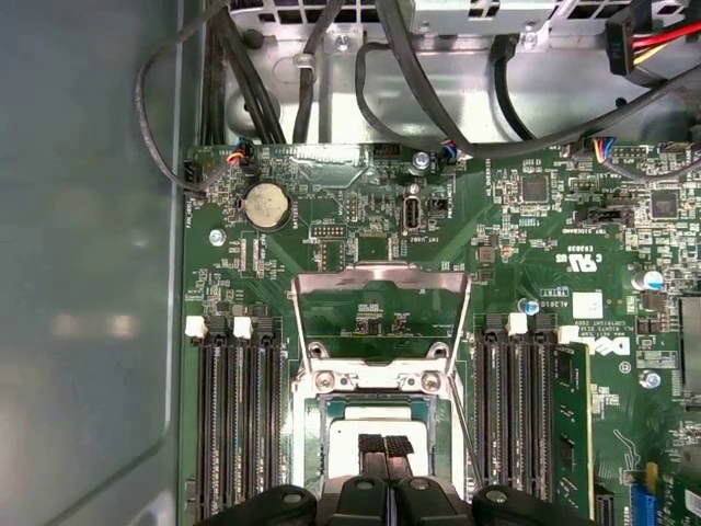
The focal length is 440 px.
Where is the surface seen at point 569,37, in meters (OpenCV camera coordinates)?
(0.111, -0.117, 0.216)

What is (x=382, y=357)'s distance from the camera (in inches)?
7.71

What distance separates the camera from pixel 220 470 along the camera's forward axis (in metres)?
0.193

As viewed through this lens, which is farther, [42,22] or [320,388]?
[320,388]

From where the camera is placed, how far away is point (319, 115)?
21.9 centimetres

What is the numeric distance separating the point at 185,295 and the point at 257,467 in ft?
0.277

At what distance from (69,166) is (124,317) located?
5.7 cm

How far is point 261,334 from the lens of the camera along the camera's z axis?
0.597 ft

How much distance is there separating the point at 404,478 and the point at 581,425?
9.2 cm

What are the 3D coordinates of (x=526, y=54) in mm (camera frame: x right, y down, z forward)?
(89, -108, 215)

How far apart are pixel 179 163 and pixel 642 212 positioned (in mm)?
212

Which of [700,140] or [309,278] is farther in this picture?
[700,140]

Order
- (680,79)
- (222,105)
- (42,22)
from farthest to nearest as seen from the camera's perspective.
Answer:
(222,105)
(680,79)
(42,22)

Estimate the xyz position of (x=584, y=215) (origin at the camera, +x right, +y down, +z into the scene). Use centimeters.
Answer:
(10.3, -2.4, 18.9)

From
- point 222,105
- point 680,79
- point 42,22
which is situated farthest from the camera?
point 222,105

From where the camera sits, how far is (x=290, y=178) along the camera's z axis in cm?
20.3

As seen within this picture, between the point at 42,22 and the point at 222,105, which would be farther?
the point at 222,105

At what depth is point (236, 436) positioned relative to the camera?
19.4cm

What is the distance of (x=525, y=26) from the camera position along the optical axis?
128 mm

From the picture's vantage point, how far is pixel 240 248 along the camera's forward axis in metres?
0.201

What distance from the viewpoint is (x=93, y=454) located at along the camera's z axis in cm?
13.9

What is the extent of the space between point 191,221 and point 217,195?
0.057ft

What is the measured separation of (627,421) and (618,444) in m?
0.011
